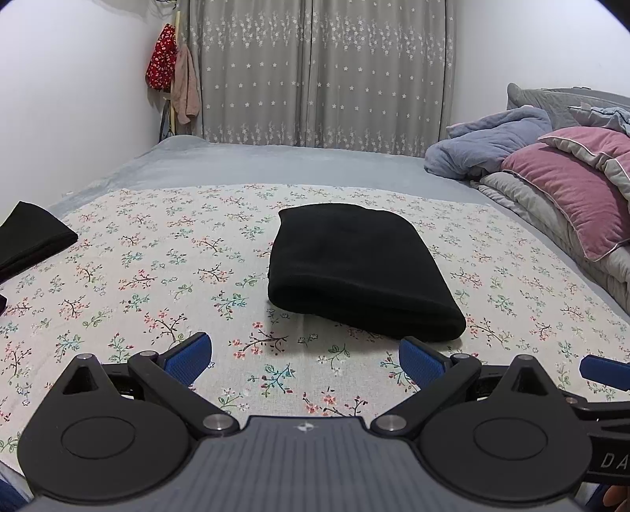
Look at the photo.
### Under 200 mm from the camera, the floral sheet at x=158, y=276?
No.

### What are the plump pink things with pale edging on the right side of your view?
They are pillows.

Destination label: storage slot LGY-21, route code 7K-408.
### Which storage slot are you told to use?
The storage slot is LGY-21.

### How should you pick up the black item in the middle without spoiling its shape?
Grip all layers and keep it level.

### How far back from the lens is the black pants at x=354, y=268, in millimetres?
Around 302 mm.

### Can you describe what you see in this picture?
A folded black cloth lies on a floral sheet on a bed, with another black cloth at the left, pillows and bedding at the right, and grey curtains behind.

